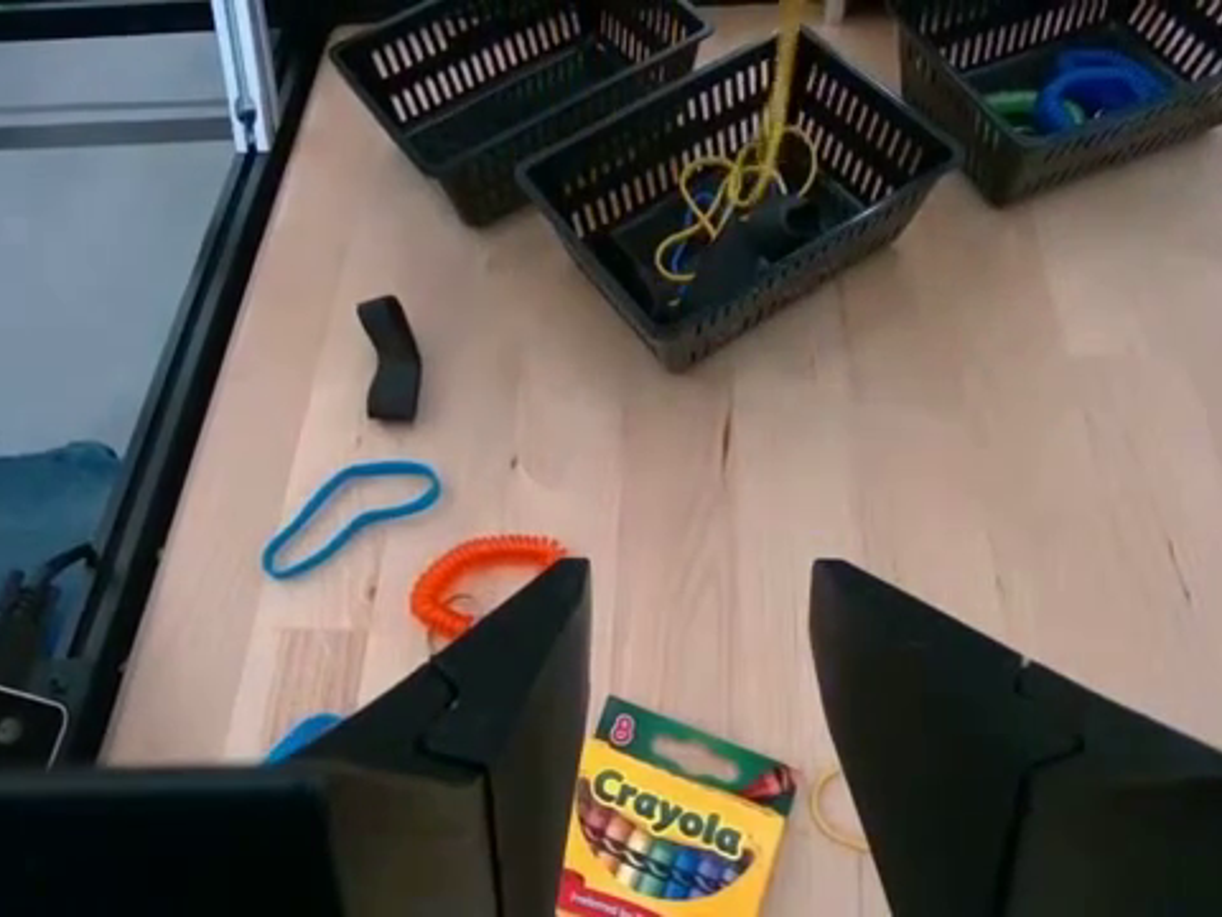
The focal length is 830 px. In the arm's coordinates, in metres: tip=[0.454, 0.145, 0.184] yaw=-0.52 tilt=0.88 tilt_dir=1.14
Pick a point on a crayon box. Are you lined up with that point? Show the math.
Crayon box: pixel (673, 829)
Going straight down, the gripper lands at: (724, 792)
Error right in the picture ~ -0.017 m
Error up in the picture ~ -0.011 m
Picture right, in the arm's axes = (cos(yaw), sin(yaw)) = (cos(-0.52), sin(-0.52)) = (0.868, -0.497)
Picture up, in the arm's axes = (-sin(yaw), cos(yaw)) = (0.497, 0.868)
Move = error right * picture right + error up * picture up = -0.017 * (0.868, -0.497) + (-0.011) * (0.497, 0.868) = (-0.020, -0.001) m
New position = tip + move = (0.454, 0.145) + (-0.020, -0.001) = (0.434, 0.144) m
Distance to move = sqrt((-0.020)**2 + (-0.001)**2) = 0.02002 m
Lined up (within 0.02 m)? 0.02002 >= 0.02, so no
